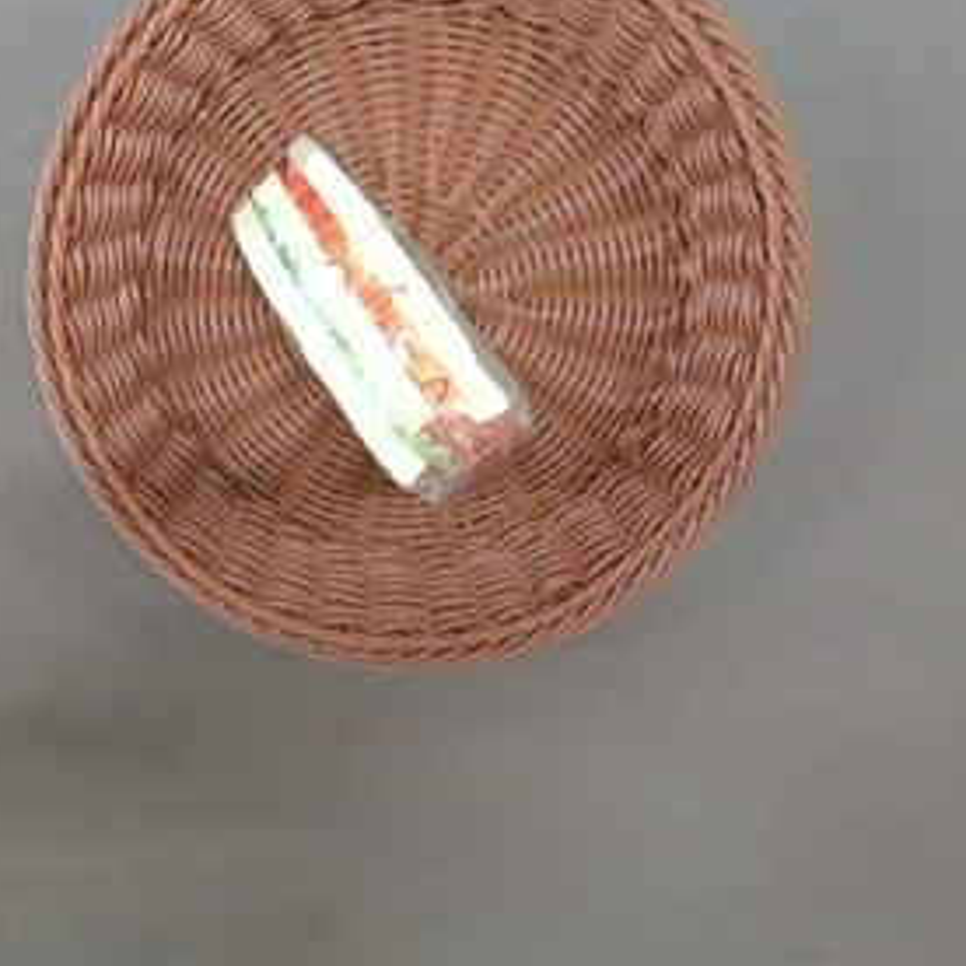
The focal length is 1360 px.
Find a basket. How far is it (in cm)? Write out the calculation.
Location: (134, 407)
Opposite edges: (29, 267), (806, 267)
Span in pixels = 806 − 29 = 777 px
Actual span ≈ 29.0 cm
Distance from the camera = focal length × actual span ÷ span in pixels = 1360 × 29.0 ÷ 777 = 50.8 cm
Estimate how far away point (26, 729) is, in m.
0.633
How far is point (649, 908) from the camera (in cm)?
65.2
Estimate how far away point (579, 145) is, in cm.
52.9
